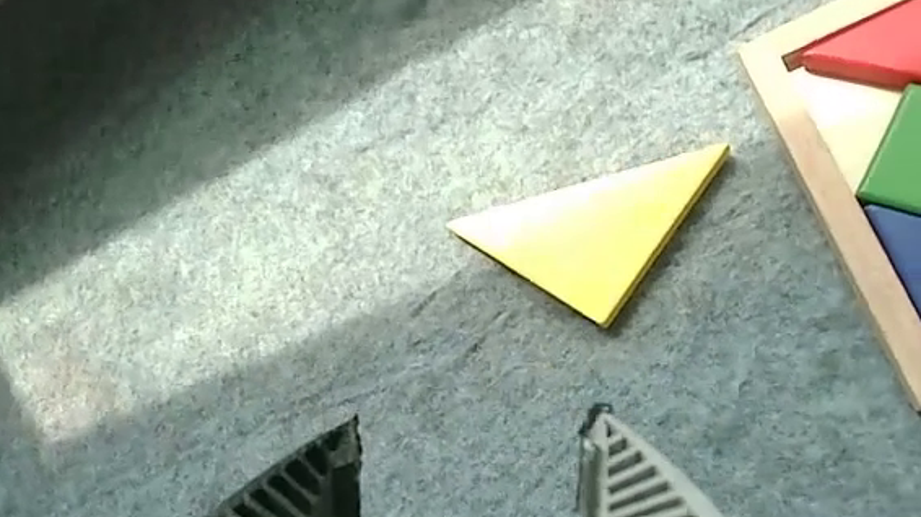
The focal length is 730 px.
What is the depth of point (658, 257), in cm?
23.8
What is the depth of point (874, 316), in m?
0.202
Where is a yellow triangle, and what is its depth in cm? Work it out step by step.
Location: (586, 243)
Endpoints: (587, 182), (622, 306)
Apparent size = sqrt((622 - 587)**2 + (306 - 182)**2) = 129 px
Real size ~ 4.4 cm
Depth = focal length * real size / apparent size = 730 * 4.4 / 129 = 24.9 cm
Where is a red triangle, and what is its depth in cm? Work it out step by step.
Location: (876, 52)
Endpoints: (858, 22), (887, 86)
Apparent size = sqrt((887 - 858)**2 + (86 - 22)**2) = 70 px
Real size ~ 2.1 cm
Depth = focal length * real size / apparent size = 730 * 2.1 / 70 = 21.9 cm
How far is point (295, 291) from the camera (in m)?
0.299
